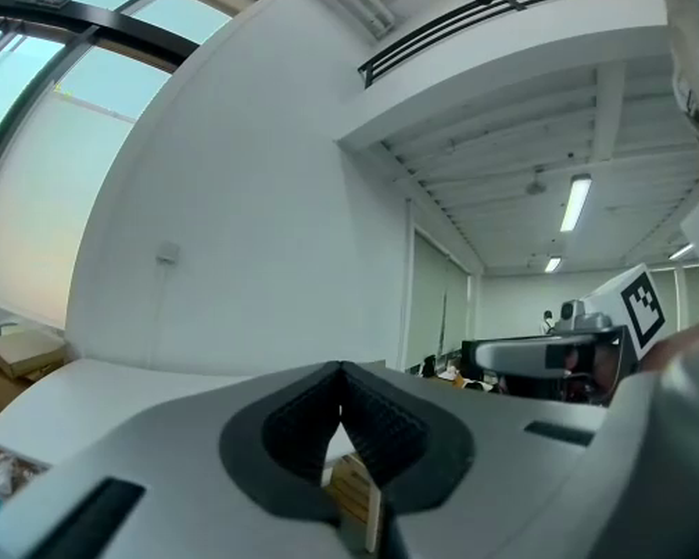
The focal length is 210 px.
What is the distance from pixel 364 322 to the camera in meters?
1.578

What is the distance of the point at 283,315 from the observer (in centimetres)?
109.4

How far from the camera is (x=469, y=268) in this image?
14.573 ft

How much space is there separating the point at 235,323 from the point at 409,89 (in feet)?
5.553

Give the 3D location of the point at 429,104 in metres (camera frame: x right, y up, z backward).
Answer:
(0.518, 1.090, -1.021)

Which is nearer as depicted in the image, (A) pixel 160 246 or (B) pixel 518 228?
(A) pixel 160 246

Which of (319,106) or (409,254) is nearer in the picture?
(319,106)

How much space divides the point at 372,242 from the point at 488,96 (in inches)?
57.30

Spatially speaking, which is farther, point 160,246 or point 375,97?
point 375,97

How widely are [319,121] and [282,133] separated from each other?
1.311ft

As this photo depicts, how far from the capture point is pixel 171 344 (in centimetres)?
69.5

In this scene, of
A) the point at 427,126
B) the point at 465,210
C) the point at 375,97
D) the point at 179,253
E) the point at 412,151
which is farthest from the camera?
the point at 465,210

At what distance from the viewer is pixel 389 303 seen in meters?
1.830

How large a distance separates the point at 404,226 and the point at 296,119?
1425mm

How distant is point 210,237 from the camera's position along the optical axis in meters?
0.821

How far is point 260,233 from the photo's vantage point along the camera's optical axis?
3.276 ft

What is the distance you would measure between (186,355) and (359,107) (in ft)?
6.285

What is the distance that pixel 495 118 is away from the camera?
46.66 inches

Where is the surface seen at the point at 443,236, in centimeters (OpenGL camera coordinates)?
(147.5, 65.9, -309.4)

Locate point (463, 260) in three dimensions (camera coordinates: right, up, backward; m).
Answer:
(2.365, 0.372, -4.023)

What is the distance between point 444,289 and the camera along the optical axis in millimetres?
3439

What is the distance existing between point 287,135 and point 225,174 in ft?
1.681

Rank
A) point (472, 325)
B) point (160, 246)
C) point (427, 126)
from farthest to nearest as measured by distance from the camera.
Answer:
1. point (472, 325)
2. point (427, 126)
3. point (160, 246)
